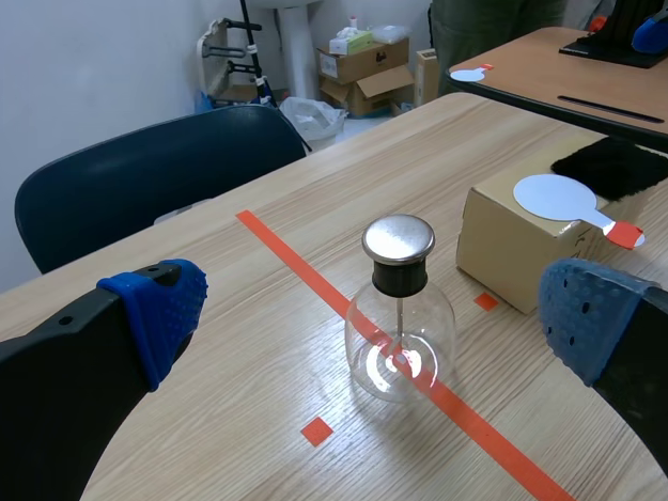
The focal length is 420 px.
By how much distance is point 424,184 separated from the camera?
23.34 inches

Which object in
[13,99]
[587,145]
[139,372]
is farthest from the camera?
[13,99]

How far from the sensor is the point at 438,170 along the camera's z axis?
615 millimetres

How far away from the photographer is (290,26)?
226.4cm

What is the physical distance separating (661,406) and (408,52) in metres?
2.56

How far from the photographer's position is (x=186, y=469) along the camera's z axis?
1.076 feet

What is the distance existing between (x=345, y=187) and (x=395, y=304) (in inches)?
12.88

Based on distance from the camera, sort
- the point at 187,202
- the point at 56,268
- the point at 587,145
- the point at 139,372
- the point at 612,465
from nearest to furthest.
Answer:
1. the point at 139,372
2. the point at 612,465
3. the point at 587,145
4. the point at 56,268
5. the point at 187,202

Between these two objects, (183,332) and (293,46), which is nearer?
(183,332)

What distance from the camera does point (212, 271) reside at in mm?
495

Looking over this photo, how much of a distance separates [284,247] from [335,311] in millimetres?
122

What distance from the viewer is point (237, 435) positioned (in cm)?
34.6

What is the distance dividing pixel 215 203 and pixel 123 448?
346 millimetres

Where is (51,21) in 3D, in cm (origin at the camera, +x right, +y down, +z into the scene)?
(-74.7, -60.7, 112.5)

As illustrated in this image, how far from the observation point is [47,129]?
1.08m

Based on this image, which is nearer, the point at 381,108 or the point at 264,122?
the point at 264,122

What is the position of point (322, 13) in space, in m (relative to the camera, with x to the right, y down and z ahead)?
(-0.064, -1.300, 2.313)

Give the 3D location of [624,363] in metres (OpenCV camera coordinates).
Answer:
(0.058, 0.022, 0.081)

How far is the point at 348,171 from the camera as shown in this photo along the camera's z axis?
2.081 feet

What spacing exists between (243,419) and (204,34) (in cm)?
213.3

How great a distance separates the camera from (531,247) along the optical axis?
1.213 ft

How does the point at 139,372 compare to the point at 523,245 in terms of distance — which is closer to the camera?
the point at 139,372

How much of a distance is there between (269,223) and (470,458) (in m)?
0.36
